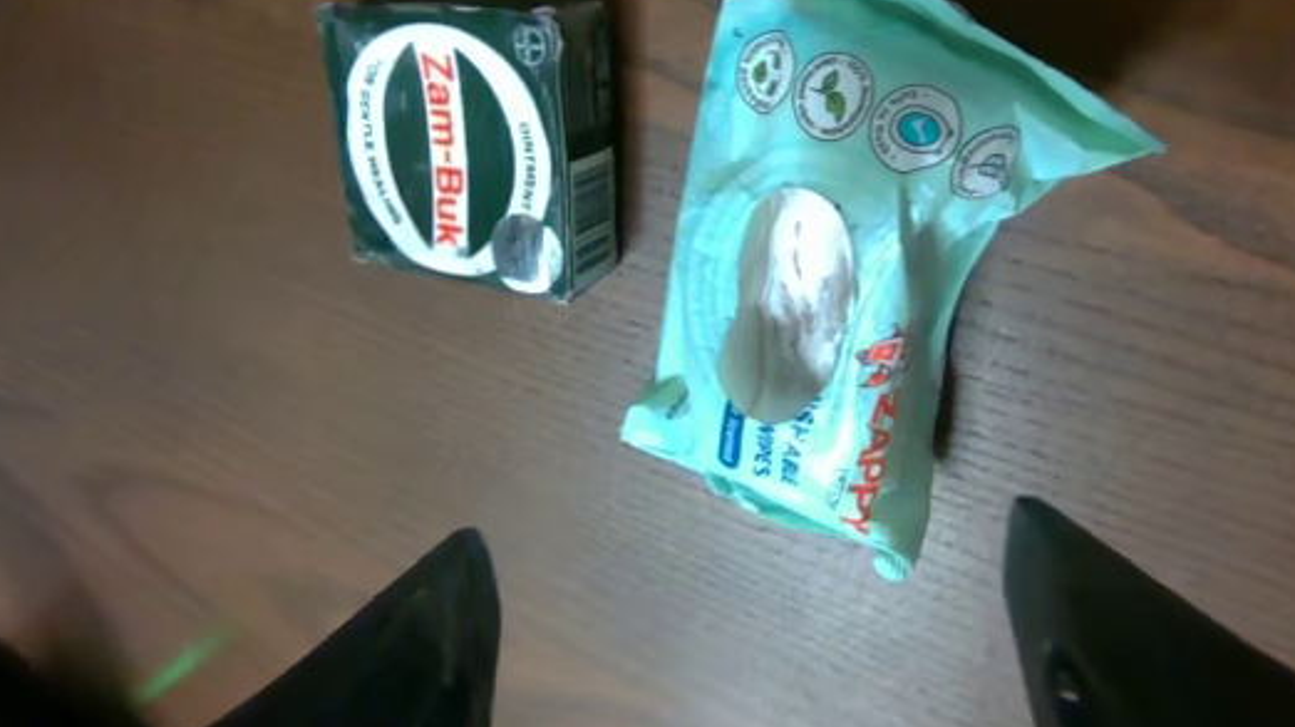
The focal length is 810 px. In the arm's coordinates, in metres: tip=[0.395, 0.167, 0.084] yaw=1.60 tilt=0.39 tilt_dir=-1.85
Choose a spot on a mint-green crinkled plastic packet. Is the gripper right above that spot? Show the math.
Mint-green crinkled plastic packet: at (891, 130)
Going straight down, the gripper lands at: (839, 394)
Offset right in the image: about 0.006 m
Offset up in the image: about 0.047 m
Image right, in the arm's axes = (cos(yaw), sin(yaw)) = (cos(1.60), sin(1.60)) = (-0.029, 1.000)
Image up, in the arm's axes = (-sin(yaw), cos(yaw)) = (-1.000, -0.029)
Move = offset right * image right + offset up * image up = 0.006 * (-0.029, 1.000) + 0.047 * (-1.000, -0.029) = (-0.047, 0.005) m
Target = tip + move = (0.395, 0.167) + (-0.047, 0.005) = (0.348, 0.172) m
Length of the move = sqrt((-0.047)^2 + 0.005^2) = 0.047 m
Lined up (within 0.02 m)? 0.047 >= 0.02, so no
